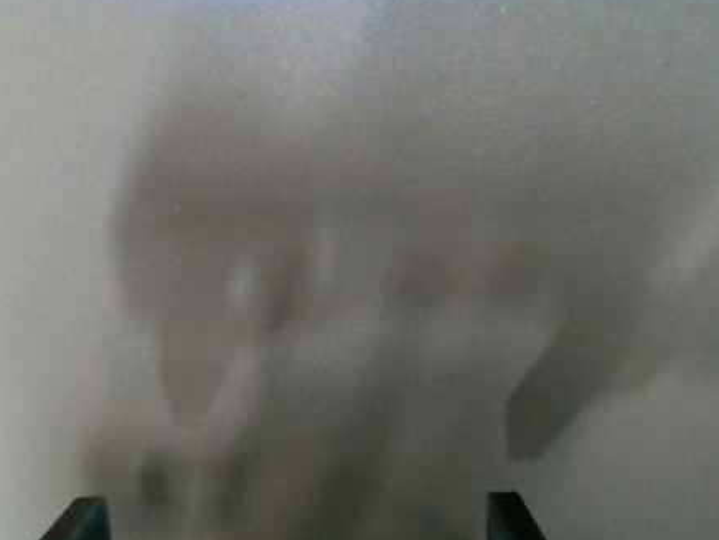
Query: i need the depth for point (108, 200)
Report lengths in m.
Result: Around 0.151 meters.
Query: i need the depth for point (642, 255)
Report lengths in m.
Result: Around 0.142 meters.
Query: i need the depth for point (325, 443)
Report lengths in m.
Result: Around 0.170 meters.
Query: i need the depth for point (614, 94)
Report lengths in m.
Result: Around 0.130 meters.
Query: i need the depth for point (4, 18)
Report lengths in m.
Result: Around 0.137 meters.
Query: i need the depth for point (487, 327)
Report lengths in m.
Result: Around 0.153 meters.
